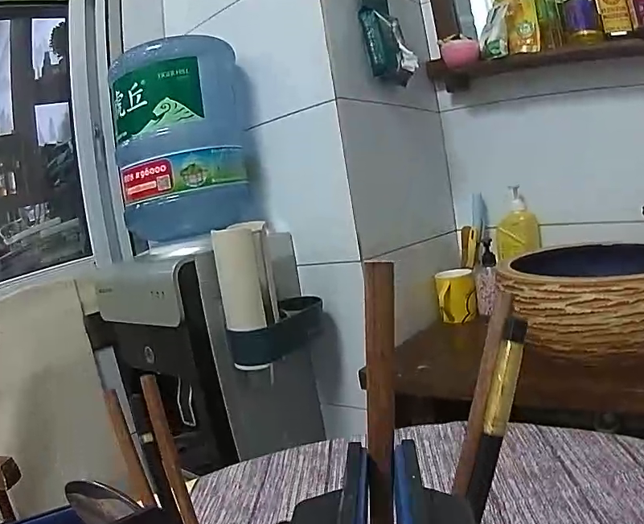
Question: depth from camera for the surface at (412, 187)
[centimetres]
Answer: 103.4 centimetres, roughly.

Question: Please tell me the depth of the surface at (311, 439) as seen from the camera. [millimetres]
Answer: Maybe 993 millimetres.

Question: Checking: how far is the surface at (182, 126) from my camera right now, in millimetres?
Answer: It's 833 millimetres away.

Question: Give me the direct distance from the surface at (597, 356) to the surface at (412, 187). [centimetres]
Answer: ~53.9 centimetres

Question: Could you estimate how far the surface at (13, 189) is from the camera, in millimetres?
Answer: Around 924 millimetres.

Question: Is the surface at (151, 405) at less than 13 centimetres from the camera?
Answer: no

